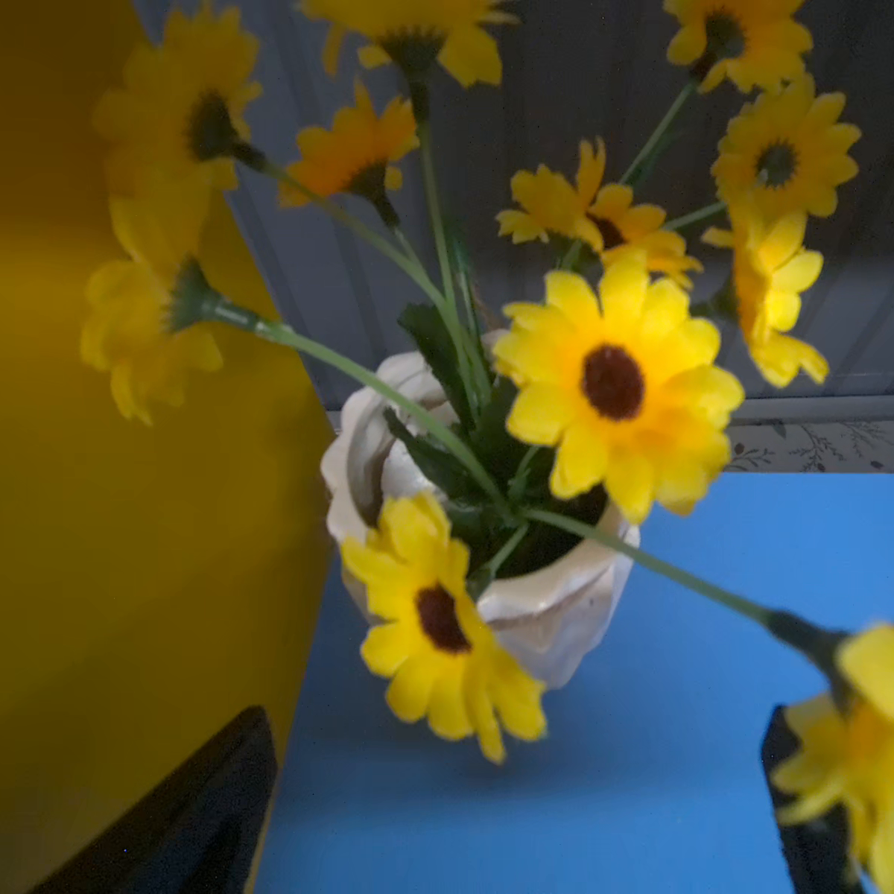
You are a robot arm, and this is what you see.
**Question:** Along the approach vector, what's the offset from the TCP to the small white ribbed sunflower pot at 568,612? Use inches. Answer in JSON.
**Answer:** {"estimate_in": 1}

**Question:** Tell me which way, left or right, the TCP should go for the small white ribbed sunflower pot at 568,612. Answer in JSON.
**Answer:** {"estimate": "right"}

